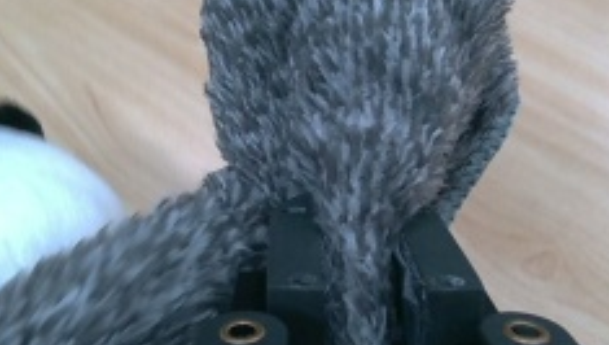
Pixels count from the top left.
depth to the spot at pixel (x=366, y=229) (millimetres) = 90
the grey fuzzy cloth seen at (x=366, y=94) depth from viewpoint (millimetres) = 98
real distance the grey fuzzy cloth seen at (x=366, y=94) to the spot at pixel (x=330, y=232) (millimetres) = 25
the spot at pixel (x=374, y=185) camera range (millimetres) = 93
